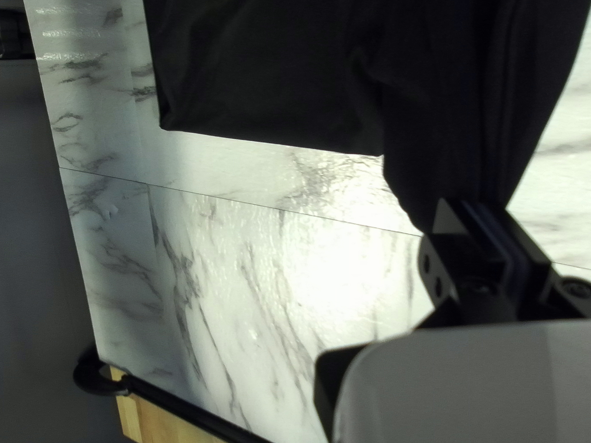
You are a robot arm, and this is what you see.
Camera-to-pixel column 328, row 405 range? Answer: Roughly 9.0 centimeters.
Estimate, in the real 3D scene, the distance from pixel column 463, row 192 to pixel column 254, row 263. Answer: Roughly 32.4 centimeters.
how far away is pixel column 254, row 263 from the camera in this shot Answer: Roughly 45.7 centimeters.
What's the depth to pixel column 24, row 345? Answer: Roughly 60.1 centimeters.
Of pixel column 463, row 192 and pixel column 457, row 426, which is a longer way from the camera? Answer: Pixel column 463, row 192.
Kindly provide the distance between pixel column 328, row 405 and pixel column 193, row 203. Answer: Roughly 40.2 centimeters.
